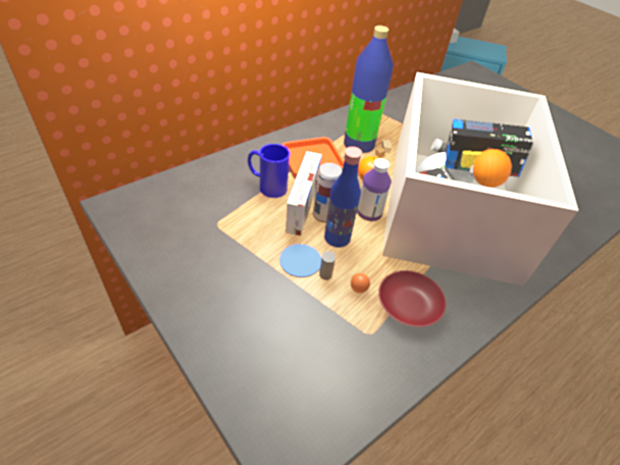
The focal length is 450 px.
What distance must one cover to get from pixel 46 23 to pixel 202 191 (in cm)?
43.5

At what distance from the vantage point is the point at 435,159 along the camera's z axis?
1102mm

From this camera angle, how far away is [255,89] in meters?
1.270

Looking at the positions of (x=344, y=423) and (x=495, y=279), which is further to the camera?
(x=495, y=279)

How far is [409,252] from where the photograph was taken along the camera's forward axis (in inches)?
36.85

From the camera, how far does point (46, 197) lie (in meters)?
2.036

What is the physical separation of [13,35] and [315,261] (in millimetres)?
710

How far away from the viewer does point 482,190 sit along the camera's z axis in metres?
0.792

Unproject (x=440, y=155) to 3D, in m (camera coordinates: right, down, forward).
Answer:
(0.318, -0.189, 1.101)

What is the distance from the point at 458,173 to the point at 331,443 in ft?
2.220

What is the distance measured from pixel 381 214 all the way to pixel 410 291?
21.0 cm

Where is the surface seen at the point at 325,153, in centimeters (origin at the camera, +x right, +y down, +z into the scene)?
(4.2, -20.9, 118.7)

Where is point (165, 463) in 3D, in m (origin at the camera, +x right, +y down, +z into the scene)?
(-0.428, 0.685, 1.329)

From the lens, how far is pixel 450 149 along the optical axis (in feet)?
3.276

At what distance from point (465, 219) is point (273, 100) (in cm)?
73.6

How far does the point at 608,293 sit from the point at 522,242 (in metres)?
1.404

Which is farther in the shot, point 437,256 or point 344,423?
point 437,256

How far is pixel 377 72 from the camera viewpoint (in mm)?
1037

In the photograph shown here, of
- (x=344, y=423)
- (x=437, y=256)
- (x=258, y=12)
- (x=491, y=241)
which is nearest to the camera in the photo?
(x=344, y=423)

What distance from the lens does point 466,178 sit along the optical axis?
1041mm

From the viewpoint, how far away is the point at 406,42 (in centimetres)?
155.2

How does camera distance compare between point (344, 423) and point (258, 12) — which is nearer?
point (344, 423)

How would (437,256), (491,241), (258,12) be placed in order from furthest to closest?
(258,12)
(437,256)
(491,241)
